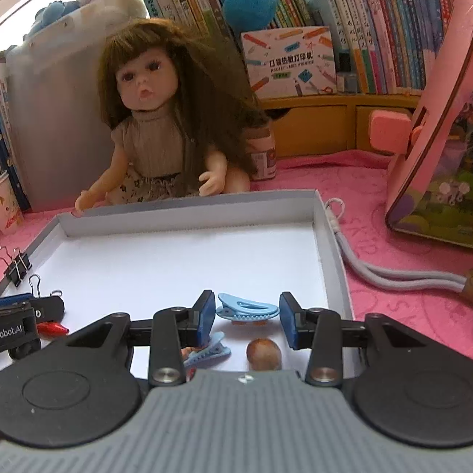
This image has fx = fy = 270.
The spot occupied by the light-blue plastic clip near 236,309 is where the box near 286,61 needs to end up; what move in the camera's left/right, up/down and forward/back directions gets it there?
2.3 inches to the left; 10.3 inches down; 6.0 inches back
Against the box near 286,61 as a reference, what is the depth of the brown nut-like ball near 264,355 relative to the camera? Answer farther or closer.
closer
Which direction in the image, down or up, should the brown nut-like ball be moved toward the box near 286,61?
up
